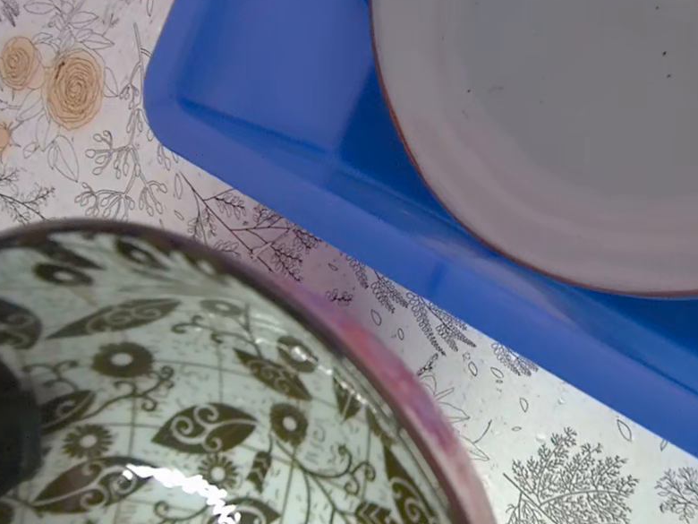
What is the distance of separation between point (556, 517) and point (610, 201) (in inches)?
4.77

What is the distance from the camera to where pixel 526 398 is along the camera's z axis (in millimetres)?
236

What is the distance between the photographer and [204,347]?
0.117m

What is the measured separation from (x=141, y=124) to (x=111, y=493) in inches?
8.85

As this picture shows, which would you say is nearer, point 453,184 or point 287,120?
point 453,184

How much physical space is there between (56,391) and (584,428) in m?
0.183

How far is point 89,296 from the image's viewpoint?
10.3 centimetres

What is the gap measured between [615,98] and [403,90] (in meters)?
0.073

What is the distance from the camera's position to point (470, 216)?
0.648ft

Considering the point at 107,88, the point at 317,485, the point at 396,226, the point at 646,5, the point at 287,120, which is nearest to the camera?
the point at 317,485

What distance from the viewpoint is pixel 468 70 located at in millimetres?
212

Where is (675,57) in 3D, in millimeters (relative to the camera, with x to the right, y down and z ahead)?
(109, -64, 184)

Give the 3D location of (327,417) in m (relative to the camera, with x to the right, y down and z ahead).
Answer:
(-0.003, 0.028, 0.120)

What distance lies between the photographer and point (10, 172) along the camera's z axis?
36.2 cm

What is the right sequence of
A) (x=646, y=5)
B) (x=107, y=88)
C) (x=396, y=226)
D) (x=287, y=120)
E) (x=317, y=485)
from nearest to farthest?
(x=317, y=485)
(x=396, y=226)
(x=646, y=5)
(x=287, y=120)
(x=107, y=88)

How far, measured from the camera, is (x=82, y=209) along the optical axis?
1.115 ft

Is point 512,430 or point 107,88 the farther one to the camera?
point 107,88

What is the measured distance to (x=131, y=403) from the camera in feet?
0.415

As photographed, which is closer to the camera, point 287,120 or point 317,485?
point 317,485

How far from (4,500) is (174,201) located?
0.201m

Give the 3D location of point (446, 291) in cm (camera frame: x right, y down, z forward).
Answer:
(2.5, 0.7, 15.0)

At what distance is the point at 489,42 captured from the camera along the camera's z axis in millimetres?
211

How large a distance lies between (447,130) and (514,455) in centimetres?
12.5
